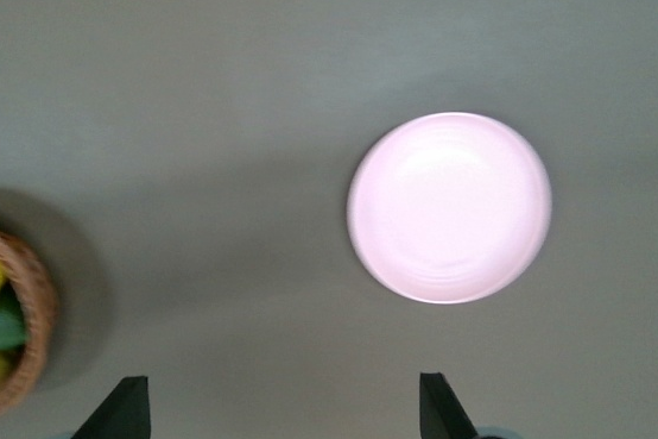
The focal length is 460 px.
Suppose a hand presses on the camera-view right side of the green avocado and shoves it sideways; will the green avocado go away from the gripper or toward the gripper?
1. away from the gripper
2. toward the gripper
1
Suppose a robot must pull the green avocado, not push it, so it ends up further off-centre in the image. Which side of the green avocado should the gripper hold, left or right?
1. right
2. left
2
